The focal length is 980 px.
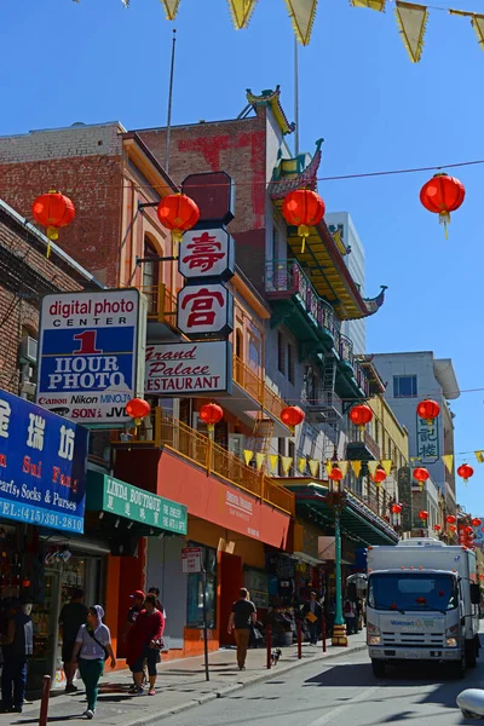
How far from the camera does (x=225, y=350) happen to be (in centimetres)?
2116

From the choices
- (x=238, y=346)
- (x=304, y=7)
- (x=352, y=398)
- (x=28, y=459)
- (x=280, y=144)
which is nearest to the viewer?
(x=304, y=7)

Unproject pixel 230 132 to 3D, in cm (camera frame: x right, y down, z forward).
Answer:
(-42, -838, 3572)

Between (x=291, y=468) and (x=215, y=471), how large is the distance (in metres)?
12.0

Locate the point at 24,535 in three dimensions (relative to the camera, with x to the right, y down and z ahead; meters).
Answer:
(-3.56, 2.83, 16.11)

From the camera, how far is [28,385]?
17.9 metres

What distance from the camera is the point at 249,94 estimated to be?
1421 inches

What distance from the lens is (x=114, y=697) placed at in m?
15.8

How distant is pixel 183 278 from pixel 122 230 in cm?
337

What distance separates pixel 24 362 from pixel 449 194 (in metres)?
8.71

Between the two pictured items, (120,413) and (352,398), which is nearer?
(120,413)

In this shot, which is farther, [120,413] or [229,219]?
[229,219]

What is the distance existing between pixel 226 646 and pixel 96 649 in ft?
50.1

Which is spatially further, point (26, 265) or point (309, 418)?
point (309, 418)

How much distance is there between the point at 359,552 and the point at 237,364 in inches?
809

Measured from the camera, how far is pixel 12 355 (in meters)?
17.6

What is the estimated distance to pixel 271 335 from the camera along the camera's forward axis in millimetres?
34875

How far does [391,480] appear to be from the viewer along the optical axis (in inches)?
2478

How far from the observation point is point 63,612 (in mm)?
16125

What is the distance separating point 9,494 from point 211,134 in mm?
24700

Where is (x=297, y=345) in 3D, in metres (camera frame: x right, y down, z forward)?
(2.18, -0.69, 38.88)

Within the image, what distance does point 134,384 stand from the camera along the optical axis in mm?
17312

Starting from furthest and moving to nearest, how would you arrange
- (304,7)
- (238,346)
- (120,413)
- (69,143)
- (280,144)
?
1. (280,144)
2. (238,346)
3. (69,143)
4. (120,413)
5. (304,7)
